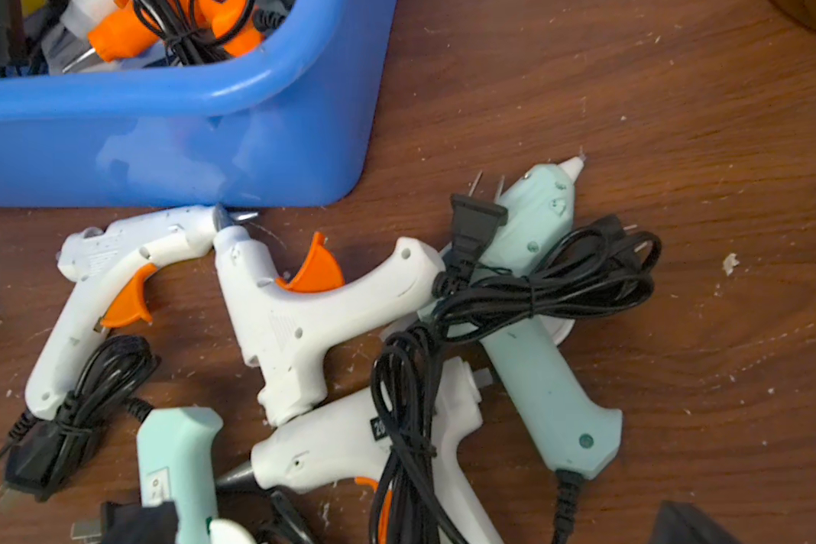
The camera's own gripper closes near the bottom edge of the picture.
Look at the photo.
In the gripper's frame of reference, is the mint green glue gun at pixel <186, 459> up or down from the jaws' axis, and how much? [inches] 3.6 inches down
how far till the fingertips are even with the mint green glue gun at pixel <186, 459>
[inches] 3.9 inches
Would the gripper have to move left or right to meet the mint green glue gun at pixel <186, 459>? Left
